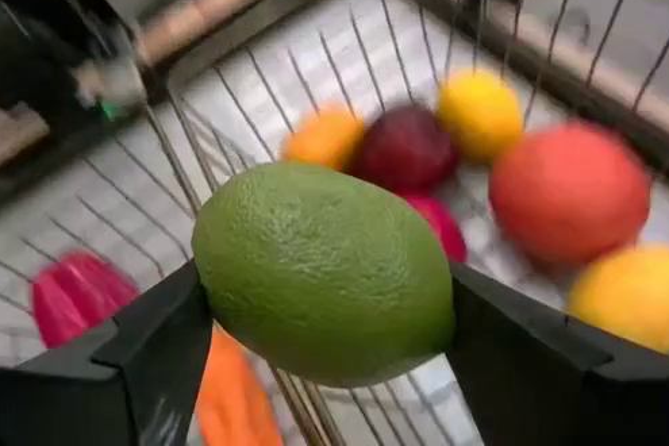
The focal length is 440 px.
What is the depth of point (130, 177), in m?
0.465
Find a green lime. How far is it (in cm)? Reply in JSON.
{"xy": [326, 270], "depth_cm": 8.4}
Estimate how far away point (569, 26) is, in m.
0.371
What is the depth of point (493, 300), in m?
0.080
